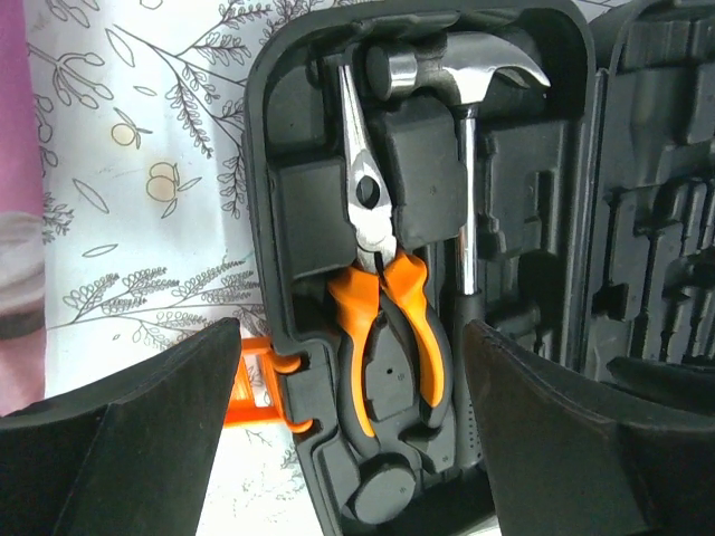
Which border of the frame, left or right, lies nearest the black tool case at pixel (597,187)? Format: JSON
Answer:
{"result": "right"}
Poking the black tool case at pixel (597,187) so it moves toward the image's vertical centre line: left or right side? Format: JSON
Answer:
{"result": "right"}
